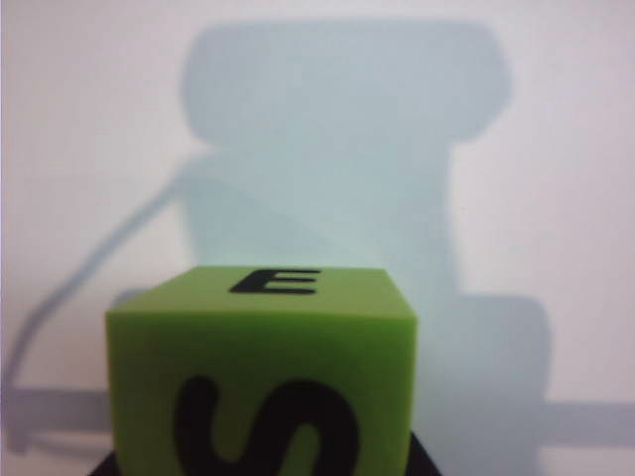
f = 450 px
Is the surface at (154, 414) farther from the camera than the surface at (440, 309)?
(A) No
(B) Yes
A

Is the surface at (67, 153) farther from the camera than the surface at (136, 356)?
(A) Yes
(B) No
A

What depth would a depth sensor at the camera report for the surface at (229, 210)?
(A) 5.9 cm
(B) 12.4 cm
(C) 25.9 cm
B

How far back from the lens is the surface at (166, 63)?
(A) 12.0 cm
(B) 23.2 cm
A

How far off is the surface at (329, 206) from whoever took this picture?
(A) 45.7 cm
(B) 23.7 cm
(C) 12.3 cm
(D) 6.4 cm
C

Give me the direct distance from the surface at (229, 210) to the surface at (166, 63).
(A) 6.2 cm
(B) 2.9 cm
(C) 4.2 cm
C

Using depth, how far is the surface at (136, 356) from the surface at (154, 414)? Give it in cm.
1.0 cm

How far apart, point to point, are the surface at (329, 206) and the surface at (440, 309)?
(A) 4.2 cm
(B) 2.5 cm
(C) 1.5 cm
A

